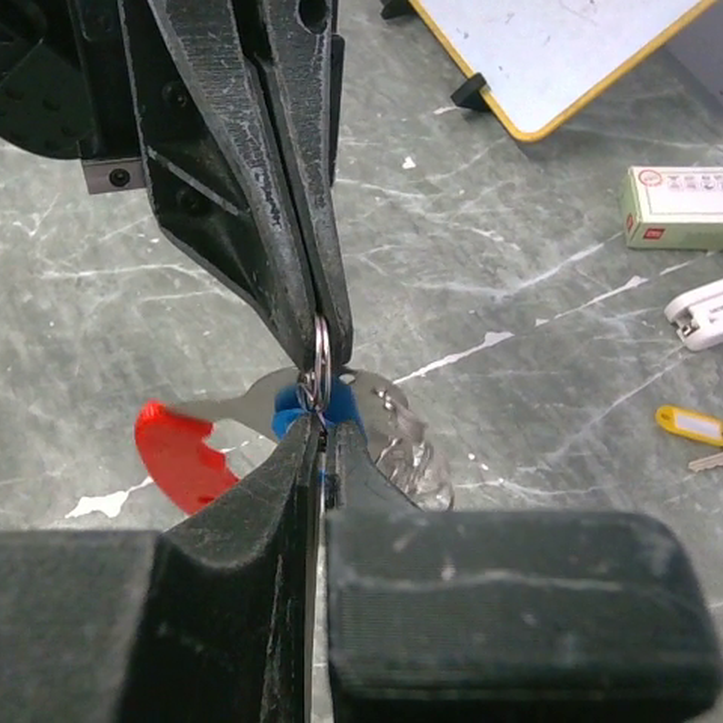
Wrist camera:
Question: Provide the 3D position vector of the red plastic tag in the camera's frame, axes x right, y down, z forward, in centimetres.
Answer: [-5.1, 3.4, 18.2]

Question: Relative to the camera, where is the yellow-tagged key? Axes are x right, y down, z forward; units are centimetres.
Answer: [22.7, 4.5, 39.1]

